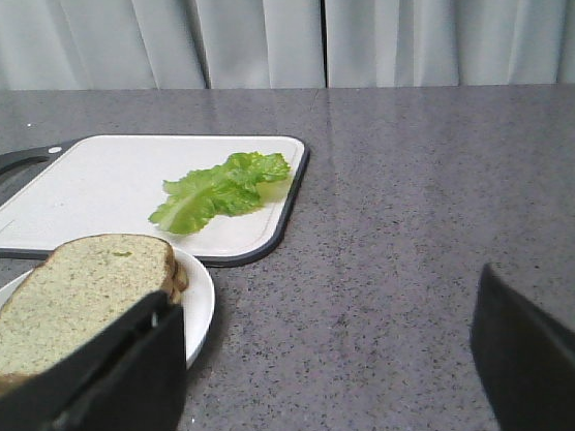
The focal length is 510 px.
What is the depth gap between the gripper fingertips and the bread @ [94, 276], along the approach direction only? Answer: Around 23.2 cm forward.
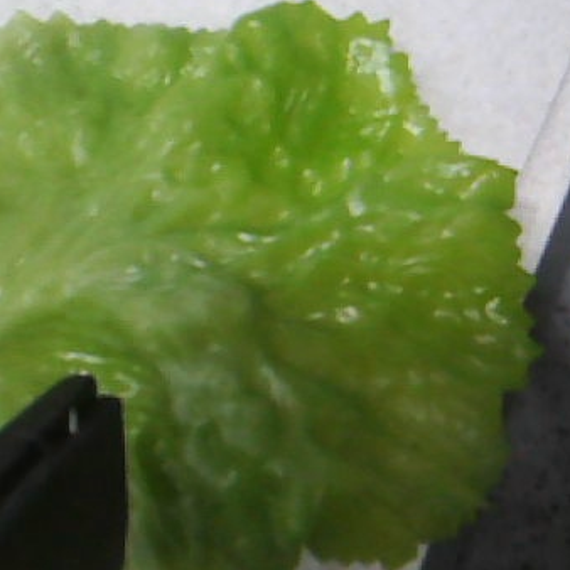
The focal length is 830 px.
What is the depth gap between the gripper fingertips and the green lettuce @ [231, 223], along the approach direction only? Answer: Around 3.4 cm forward.
